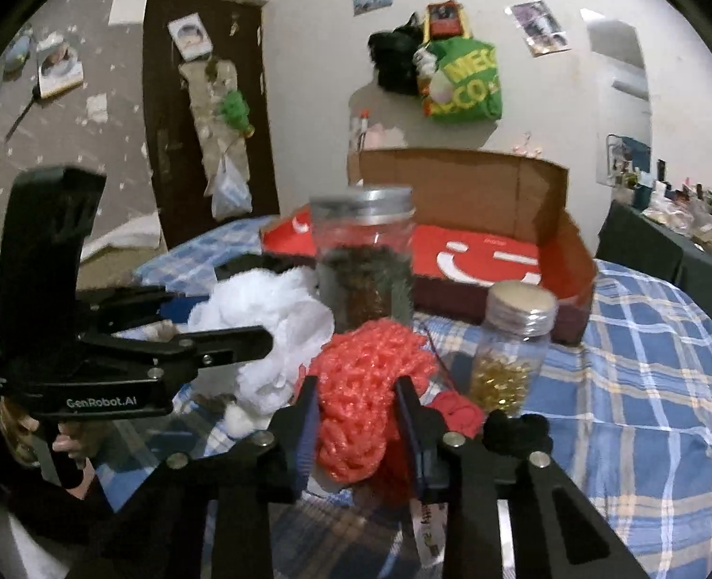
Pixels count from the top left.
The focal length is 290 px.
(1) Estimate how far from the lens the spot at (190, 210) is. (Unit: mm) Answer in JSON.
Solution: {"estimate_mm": 1225}
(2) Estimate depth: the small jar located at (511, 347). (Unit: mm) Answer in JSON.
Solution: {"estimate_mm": 137}
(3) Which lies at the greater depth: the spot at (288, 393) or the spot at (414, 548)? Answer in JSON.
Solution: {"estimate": "spot at (288, 393)"}
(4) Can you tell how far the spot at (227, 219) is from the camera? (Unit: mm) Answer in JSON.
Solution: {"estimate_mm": 1414}
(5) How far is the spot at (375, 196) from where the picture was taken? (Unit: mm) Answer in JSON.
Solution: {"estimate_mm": 127}
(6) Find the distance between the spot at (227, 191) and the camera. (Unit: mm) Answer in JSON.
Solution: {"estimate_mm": 1258}
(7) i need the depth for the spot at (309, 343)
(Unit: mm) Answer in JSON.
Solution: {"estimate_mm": 155}
